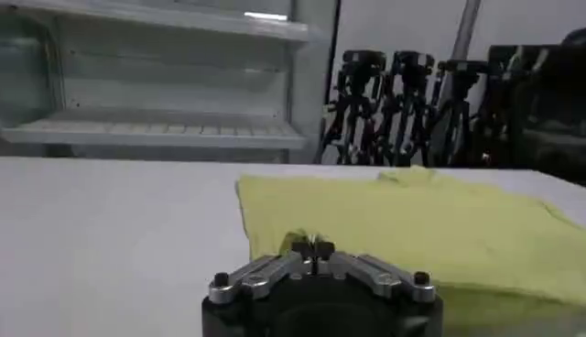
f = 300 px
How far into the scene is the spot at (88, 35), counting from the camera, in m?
About 1.122m.
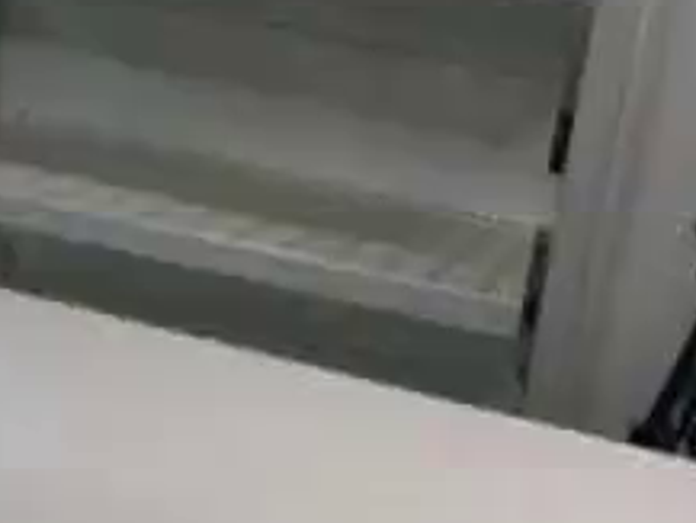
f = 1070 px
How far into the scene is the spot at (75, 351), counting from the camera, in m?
About 0.701m.
